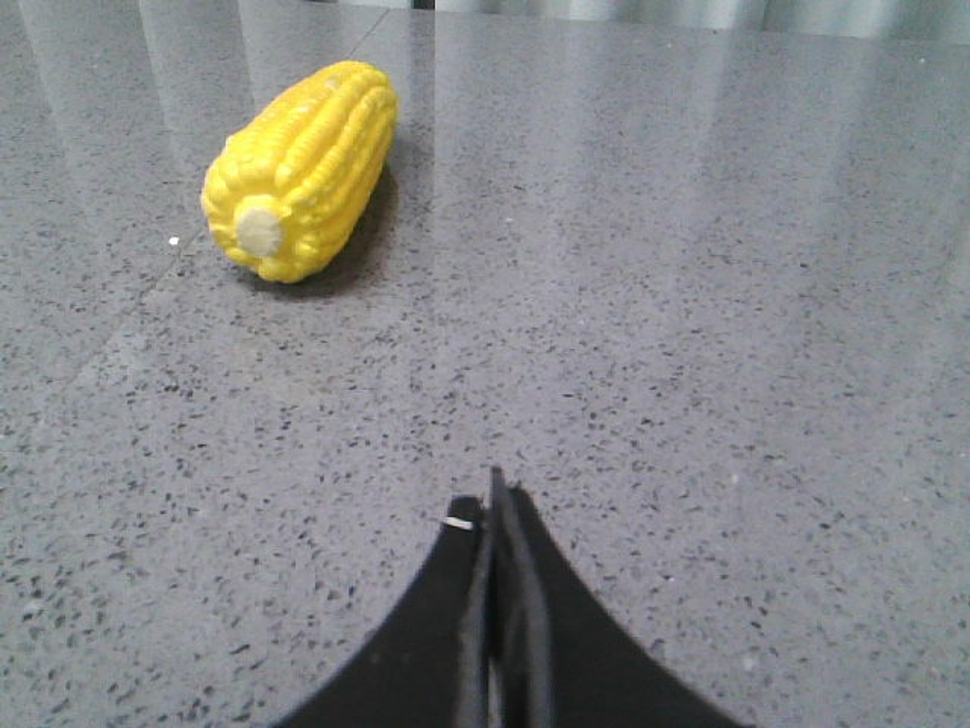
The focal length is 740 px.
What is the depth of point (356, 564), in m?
0.17
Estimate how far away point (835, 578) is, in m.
0.17
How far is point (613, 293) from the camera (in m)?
0.27
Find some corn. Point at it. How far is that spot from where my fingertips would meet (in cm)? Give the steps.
Where the fingertips would meet: pixel (499, 551), depth ≈ 11.7 cm
Corn: pixel (291, 181), depth ≈ 23.5 cm
Ahead = object depth - fingertip depth = 23.5 - 11.7 = 11.8 cm
Right of the fingertips ≈ -6.2 cm
Down from the fingertips ≈ -8.4 cm
Distance = √(ahead² + right² + down²) = √(11.8² + (-6.2)² + (-8.4)²) = 15.8 cm
